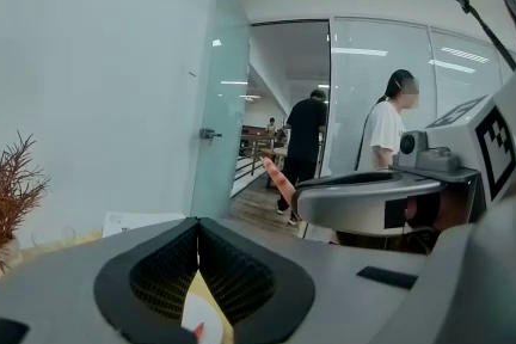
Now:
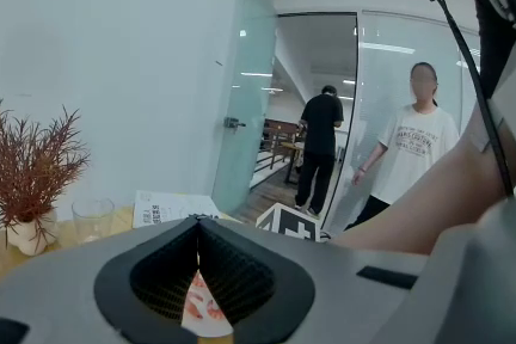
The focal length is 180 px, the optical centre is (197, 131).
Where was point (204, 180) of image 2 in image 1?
[181, 194]
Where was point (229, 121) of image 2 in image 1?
[205, 132]
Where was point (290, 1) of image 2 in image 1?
[264, 10]
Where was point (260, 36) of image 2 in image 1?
[234, 45]
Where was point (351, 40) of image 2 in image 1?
[324, 45]
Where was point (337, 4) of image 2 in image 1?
[310, 11]
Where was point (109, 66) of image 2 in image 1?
[75, 82]
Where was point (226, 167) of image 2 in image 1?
[204, 179]
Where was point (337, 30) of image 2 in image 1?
[310, 37]
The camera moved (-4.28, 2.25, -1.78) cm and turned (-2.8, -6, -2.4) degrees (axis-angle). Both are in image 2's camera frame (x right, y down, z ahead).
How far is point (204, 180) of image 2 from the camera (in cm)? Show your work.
Same point in image 1: (181, 194)
Lens distortion: small
With the camera's turn undone = (181, 194) rotated by (2.8, 6, 2.4) degrees = (198, 184)
Parallax in x = 198 − 204 = -6 px, too small to triangulate
Depth ≈ 133.9 cm
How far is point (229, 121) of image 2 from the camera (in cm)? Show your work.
Same point in image 1: (205, 132)
Lens distortion: small
With the camera's turn undone = (205, 132) rotated by (2.8, 6, 2.4) degrees = (224, 124)
Parallax in x = 224 − 229 = -5 px, too small to triangulate
Depth ≈ 120.2 cm
